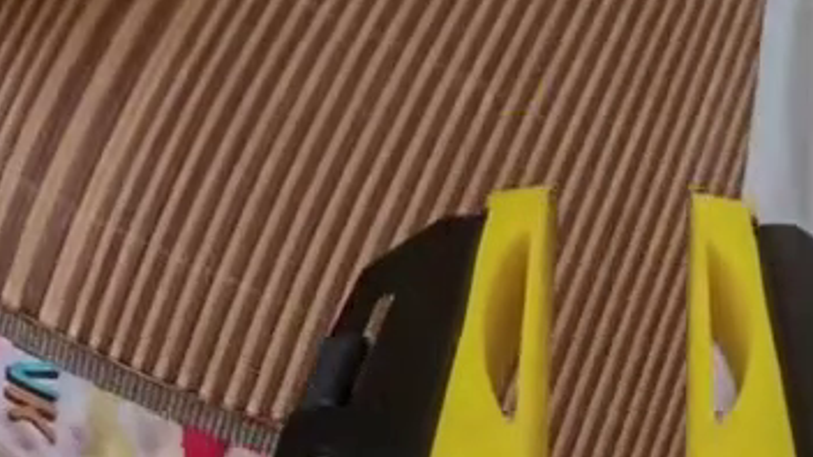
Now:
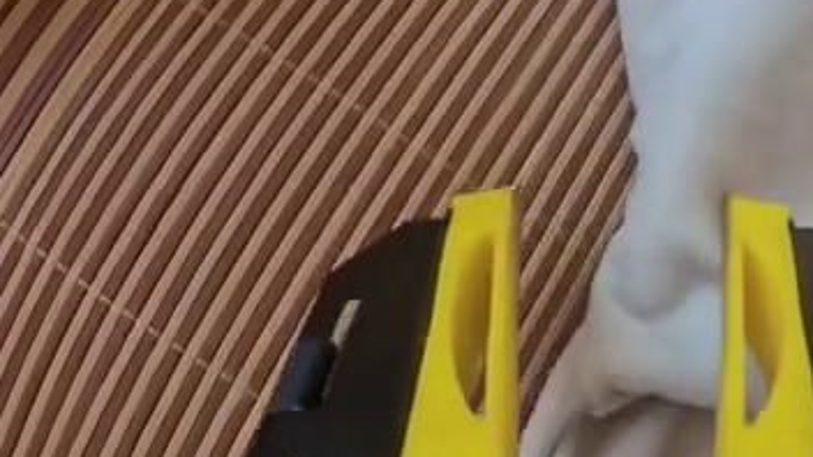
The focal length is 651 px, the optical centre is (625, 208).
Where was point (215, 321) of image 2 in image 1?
out of view
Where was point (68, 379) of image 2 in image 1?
out of view
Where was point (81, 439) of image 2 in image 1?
out of view
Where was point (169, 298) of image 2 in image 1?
out of view
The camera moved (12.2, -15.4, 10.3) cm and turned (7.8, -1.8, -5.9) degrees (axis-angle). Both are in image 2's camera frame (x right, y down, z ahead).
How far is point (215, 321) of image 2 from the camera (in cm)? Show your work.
Match in image 1: out of view, so can't triangulate
Depth ≈ 18.5 cm
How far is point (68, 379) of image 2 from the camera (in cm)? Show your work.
Match in image 1: out of view, so can't triangulate
Depth ≈ 16.3 cm
